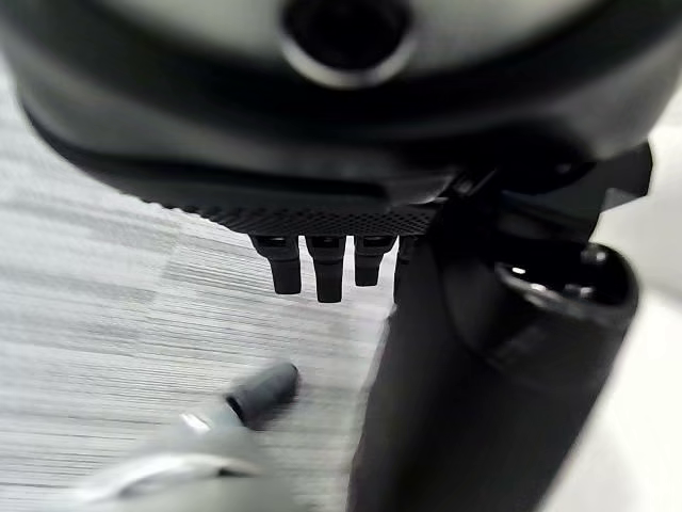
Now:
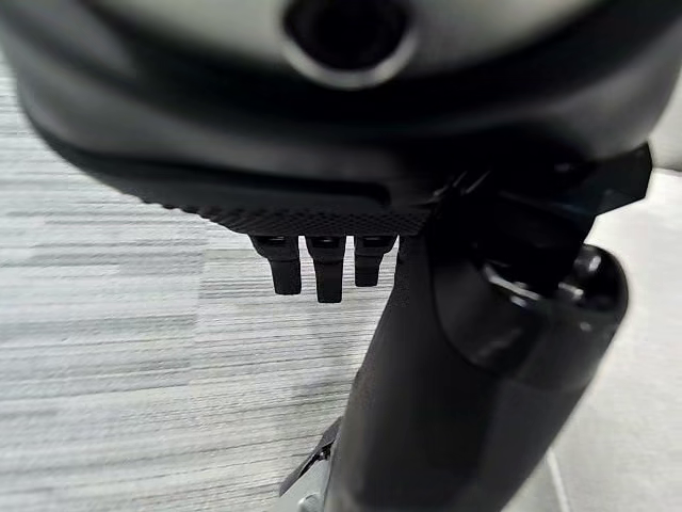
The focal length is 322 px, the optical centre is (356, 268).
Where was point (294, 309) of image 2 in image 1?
[254, 307]
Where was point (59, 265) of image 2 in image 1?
[34, 216]
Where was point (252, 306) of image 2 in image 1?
[211, 295]
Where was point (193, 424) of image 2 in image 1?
[129, 394]
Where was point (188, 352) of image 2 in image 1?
[139, 325]
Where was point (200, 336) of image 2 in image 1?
[155, 313]
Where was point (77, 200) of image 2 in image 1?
hidden
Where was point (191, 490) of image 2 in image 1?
[112, 455]
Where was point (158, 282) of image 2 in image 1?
[127, 253]
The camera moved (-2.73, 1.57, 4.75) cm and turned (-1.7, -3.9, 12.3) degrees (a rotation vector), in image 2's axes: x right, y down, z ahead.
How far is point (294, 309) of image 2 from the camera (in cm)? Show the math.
Match in image 1: (254, 307)
Lens distortion: small
Without the rotation = (254, 307) rotated by (1.7, 3.9, -12.3) degrees = (287, 315)
Shift in x = 287 - 294 = -7 px, too small to triangulate
Depth by eye: about 55.6 cm
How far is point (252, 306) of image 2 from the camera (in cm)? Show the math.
Match in image 1: (211, 295)
Lens distortion: small
Without the rotation = (211, 295) rotated by (1.7, 3.9, -12.3) degrees = (245, 312)
Shift in x = 245 - 252 = -7 px, too small to triangulate
Depth by eye: about 54.7 cm
